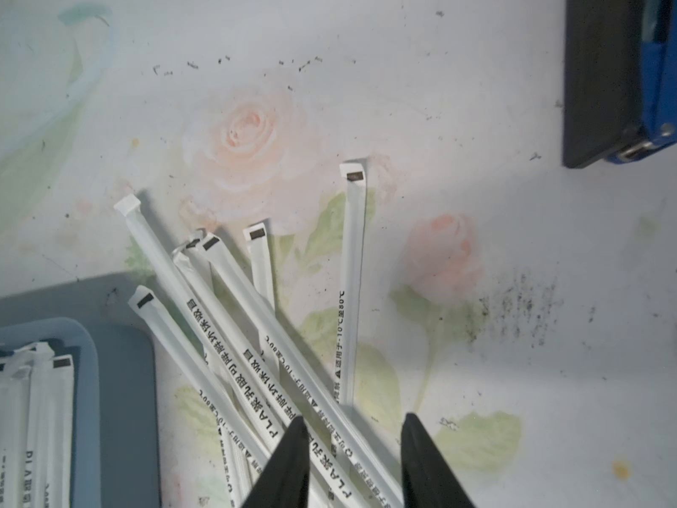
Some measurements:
**How distant is the stapler at (635, 43) from the gripper fingertips in inches? No need to be exact. Return JSON.**
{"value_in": 8}

